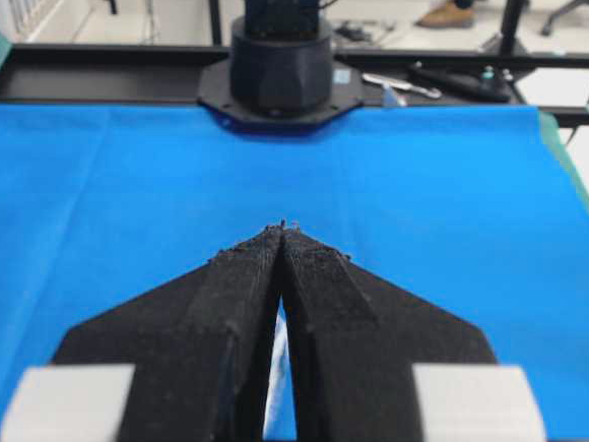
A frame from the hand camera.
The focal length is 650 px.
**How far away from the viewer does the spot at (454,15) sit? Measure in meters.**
3.765

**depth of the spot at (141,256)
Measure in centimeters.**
15.2

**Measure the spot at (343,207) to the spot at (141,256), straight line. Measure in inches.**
19.3

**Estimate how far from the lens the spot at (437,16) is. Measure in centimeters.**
375.2

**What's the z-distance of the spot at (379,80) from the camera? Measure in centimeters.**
89.5

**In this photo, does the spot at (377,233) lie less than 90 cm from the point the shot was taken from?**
yes

